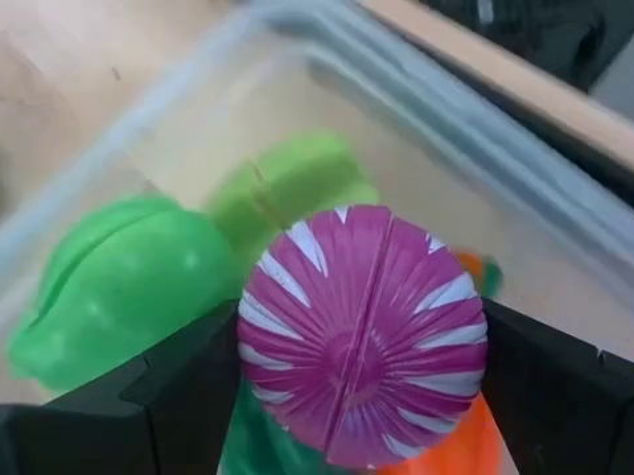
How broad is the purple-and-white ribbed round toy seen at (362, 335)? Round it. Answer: approximately 5 centimetres
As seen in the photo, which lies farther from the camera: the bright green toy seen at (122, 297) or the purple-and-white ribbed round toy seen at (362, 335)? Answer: the bright green toy
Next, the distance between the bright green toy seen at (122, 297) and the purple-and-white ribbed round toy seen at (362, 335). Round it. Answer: approximately 6 centimetres
